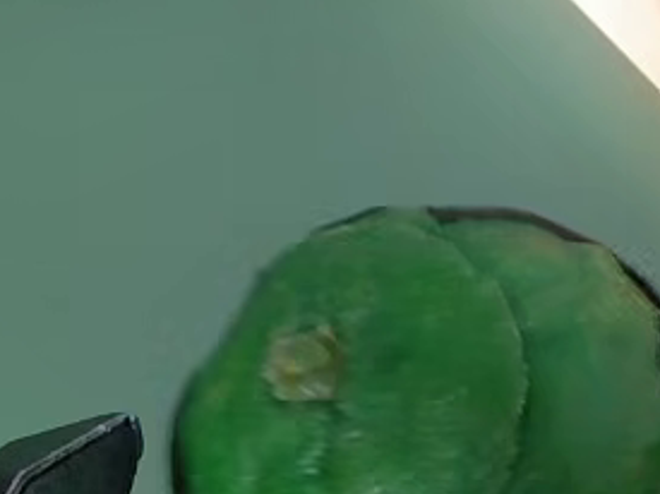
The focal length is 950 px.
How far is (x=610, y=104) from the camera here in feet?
0.641

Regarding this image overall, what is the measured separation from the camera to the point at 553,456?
93 millimetres

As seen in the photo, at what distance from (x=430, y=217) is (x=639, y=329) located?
0.027 metres

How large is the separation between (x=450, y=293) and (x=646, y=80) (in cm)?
12.0

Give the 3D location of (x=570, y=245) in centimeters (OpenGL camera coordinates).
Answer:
(2.7, 0.0, -10.8)

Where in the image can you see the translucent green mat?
(99,97)

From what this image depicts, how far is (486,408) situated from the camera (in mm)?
93

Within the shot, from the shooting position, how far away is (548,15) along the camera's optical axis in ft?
0.689

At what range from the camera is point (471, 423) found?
9.3 cm

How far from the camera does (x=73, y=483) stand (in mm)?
83

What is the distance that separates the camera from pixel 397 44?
20.3 cm

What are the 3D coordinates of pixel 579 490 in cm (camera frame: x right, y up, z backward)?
(2.5, -2.5, -9.3)

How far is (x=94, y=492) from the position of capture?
8.8cm

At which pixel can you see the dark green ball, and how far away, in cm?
[433,466], 9.1 cm
